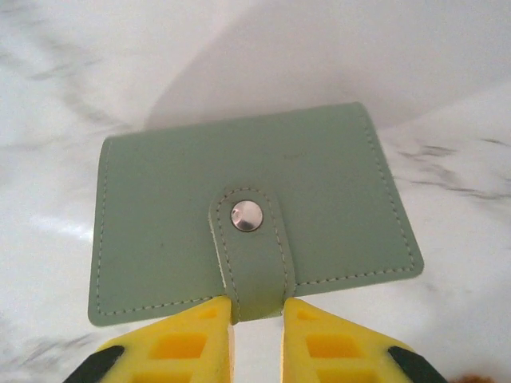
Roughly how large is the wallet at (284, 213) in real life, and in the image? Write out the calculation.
Real size ≈ 10.4 cm
Edge pixels: (94, 239), (399, 198)
Size in pixels = √((399 - 94)² + (239 - 198)²) = 308 px
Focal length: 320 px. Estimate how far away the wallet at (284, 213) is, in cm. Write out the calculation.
Distance = focal length × real size / size in pixels = 320 × 10.4 / 308 = 10.8 cm
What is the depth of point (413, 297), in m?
0.161
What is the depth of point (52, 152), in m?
0.143
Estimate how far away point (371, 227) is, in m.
0.103
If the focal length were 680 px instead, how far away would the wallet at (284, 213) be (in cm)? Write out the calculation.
Distance = focal length × real size / size in pixels = 680 × 10.4 / 308 = 23.0 cm
